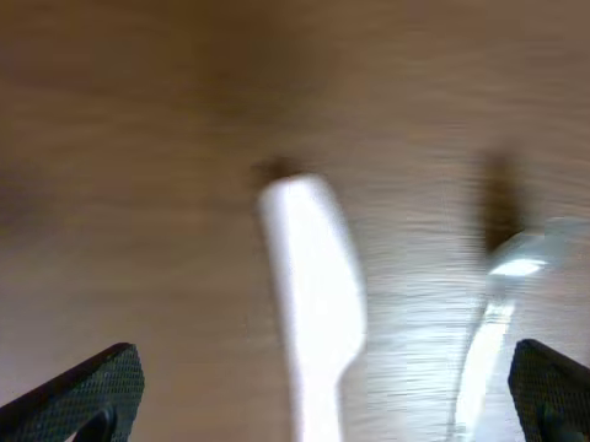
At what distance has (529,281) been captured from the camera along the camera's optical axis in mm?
161

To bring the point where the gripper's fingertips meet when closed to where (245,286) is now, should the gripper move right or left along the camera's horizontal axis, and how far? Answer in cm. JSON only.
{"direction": "left", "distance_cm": 2.4}

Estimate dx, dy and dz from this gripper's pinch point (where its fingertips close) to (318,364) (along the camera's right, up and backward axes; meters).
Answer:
(0.002, -0.021, -0.056)

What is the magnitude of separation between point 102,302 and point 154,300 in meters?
0.015

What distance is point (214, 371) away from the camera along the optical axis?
14.4 cm

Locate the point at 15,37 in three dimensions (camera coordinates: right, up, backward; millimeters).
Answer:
(-65, 43, -98)

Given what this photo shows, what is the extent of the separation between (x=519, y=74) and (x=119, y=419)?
0.149 m

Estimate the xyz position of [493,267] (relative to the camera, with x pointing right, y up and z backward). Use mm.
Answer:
(80, -19, -154)

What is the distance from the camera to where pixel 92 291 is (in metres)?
0.124

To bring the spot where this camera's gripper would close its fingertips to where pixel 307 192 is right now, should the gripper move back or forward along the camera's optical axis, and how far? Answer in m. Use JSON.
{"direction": "forward", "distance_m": 0.030}

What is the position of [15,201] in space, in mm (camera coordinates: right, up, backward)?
(-73, 5, -111)

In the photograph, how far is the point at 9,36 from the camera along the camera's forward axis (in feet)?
0.321

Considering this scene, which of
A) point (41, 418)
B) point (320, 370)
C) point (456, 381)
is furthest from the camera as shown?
point (456, 381)

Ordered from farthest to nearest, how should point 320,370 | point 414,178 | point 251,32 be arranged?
point 320,370
point 414,178
point 251,32

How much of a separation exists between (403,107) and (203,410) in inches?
5.05

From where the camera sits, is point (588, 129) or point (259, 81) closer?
point (259, 81)

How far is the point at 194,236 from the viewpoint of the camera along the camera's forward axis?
0.124 m

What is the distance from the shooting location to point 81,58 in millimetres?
102

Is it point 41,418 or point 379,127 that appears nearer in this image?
point 41,418

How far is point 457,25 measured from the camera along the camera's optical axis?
11.6 cm

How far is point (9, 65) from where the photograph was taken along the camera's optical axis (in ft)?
0.327

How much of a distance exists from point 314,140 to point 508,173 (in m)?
0.075

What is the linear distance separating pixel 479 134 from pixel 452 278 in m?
0.056

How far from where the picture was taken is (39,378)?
131 millimetres

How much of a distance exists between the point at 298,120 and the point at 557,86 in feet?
0.303

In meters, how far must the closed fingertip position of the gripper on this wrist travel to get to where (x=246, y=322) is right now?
0.050
